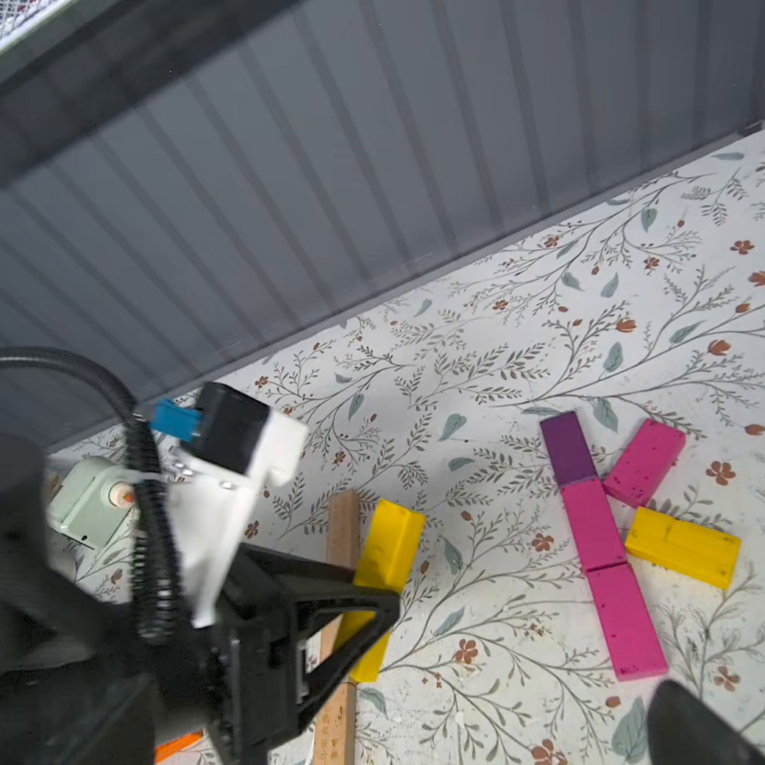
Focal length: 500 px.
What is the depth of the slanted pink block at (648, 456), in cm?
36.1
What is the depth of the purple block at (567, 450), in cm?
41.0
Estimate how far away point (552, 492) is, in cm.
38.7
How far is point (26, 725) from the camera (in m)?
0.160
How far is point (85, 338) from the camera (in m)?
0.642
